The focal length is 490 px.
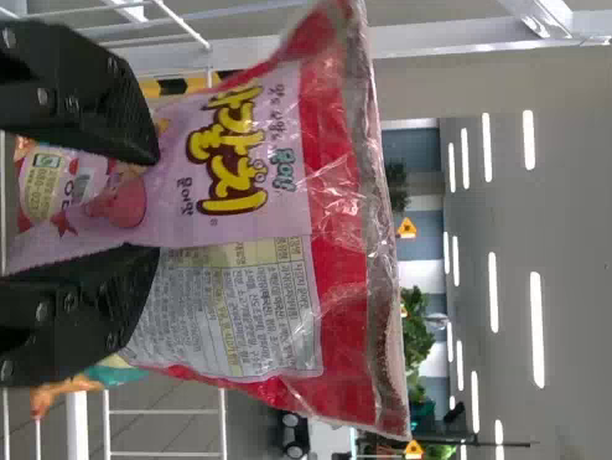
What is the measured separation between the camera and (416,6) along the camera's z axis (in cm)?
124.2

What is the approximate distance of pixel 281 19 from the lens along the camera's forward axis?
130.8 cm

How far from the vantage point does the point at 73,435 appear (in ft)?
1.05

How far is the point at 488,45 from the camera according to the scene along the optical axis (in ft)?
0.89

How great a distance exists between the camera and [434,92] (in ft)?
5.02

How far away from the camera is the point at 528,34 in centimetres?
26.5

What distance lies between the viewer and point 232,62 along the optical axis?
0.967 ft

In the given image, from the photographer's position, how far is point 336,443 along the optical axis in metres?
4.56

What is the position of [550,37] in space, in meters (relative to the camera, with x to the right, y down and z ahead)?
(0.139, -0.109, 0.264)

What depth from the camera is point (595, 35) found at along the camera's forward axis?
26.1cm
